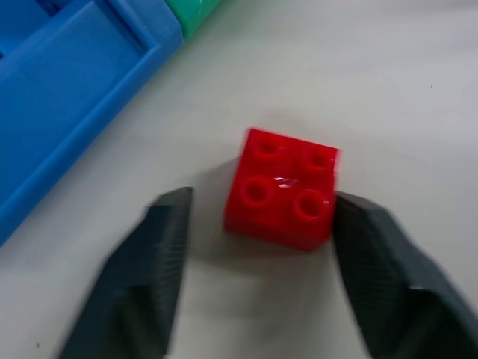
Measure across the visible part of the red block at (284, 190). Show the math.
Real size ≈ 3.3 cm
Edge pixels: (234, 178), (335, 202)
Size in the image = √((335 - 234)² + (202 - 178)²) = 104 px
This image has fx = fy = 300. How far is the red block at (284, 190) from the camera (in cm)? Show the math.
Distance = focal length · real size / size in the image = 300 · 3.3 / 104 = 9.5 cm
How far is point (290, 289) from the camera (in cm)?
9.5
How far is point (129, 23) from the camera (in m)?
0.09
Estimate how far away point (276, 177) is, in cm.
9.4
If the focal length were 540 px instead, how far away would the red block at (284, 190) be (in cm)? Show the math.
Distance = focal length · real size / size in the image = 540 · 3.3 / 104 = 17.1 cm
